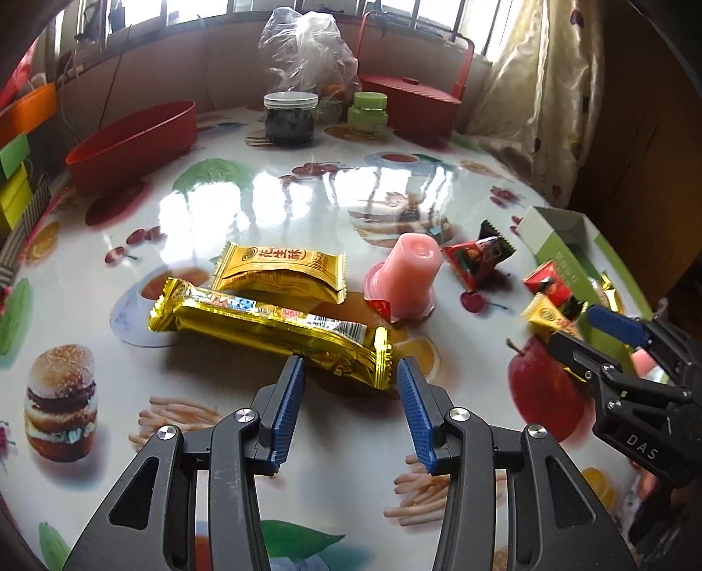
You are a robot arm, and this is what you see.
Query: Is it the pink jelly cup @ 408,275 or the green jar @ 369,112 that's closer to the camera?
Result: pink jelly cup
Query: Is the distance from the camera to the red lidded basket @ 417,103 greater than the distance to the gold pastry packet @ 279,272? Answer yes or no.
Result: yes
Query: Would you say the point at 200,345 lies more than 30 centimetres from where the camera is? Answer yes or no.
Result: no
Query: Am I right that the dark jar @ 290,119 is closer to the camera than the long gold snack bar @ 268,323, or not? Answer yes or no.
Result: no
